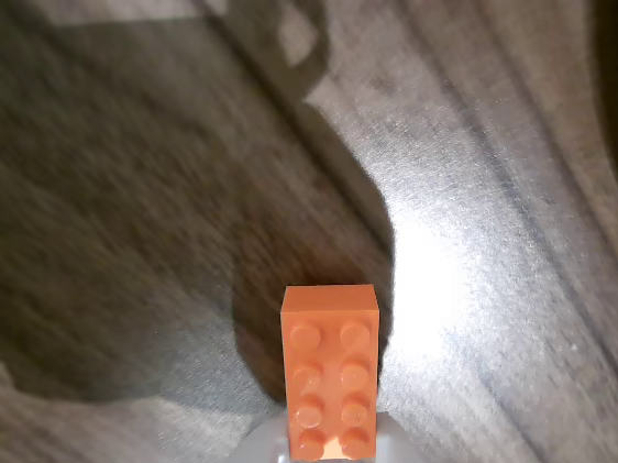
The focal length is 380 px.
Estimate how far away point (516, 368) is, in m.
0.10
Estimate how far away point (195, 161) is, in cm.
7.7
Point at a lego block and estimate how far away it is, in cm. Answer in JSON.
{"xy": [328, 321], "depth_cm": 7.8}
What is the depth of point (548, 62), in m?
0.08
